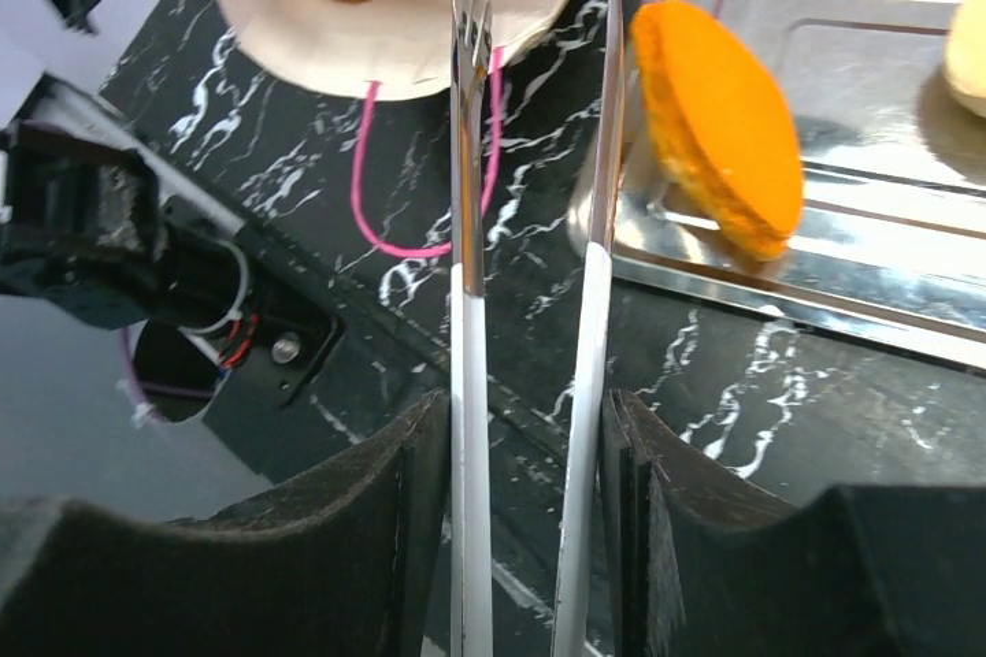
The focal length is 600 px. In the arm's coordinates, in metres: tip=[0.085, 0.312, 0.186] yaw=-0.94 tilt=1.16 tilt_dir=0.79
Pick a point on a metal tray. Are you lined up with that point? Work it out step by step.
Metal tray: pixel (959, 259)
Spot straight below the gripper: (649, 447)
Gap right in the picture: about 0.154 m
Gap up in the picture: about 0.083 m
Picture right, in the arm's axes = (cos(yaw), sin(yaw)) = (cos(-0.94), sin(-0.94)) = (0.590, -0.808)
Picture up, in the arm's axes = (-sin(yaw), cos(yaw)) = (0.808, 0.590)
Move = gap right * picture right + gap up * picture up = 0.154 * (0.590, -0.808) + 0.083 * (0.808, 0.590) = (0.158, -0.075) m
Goal = tip + move = (0.085, 0.312) + (0.158, -0.075) = (0.243, 0.237) m
Distance to move = sqrt(0.158^2 + (-0.075)^2) = 0.175 m
Lined up (within 0.02 m)? 0.175 >= 0.02, so no
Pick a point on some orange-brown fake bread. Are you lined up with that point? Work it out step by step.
Orange-brown fake bread: pixel (722, 129)
Spot straight below the gripper: (649, 447)
Gap right in the picture: about 0.051 m
Gap up in the picture: about 0.140 m
Picture right, in the arm's axes = (cos(yaw), sin(yaw)) = (cos(-0.94), sin(-0.94)) = (0.590, -0.808)
Picture up, in the arm's axes = (-sin(yaw), cos(yaw)) = (0.808, 0.590)
Move = gap right * picture right + gap up * picture up = 0.051 * (0.590, -0.808) + 0.140 * (0.808, 0.590) = (0.143, 0.041) m
Goal = tip + move = (0.085, 0.312) + (0.143, 0.041) = (0.228, 0.353) m
Distance to move = sqrt(0.143^2 + 0.041^2) = 0.149 m
Lined up (within 0.02 m)? 0.149 >= 0.02, so no
